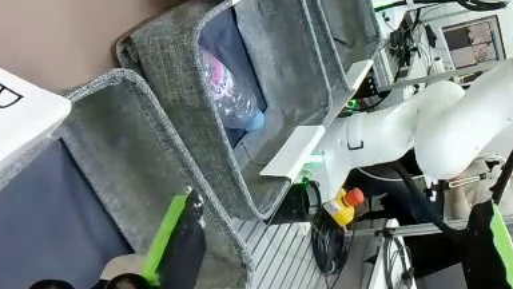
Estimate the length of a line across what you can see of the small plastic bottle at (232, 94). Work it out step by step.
True size ≈ 10.3 cm
Endpoints: (218, 59), (247, 130)
Apparent size = √((247 − 218)² + (130 − 59)²) = 77 px
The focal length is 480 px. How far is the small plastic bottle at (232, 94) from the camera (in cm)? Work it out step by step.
Distance = focal length × true size ÷ apparent size = 480 × 10.3 ÷ 77 = 64.2 cm
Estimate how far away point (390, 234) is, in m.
1.276
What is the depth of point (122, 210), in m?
0.409
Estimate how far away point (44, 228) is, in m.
0.340
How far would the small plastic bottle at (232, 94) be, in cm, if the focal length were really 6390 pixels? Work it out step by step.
Distance = focal length × true size ÷ apparent size = 6390 × 10.3 ÷ 77 = 854.8 cm
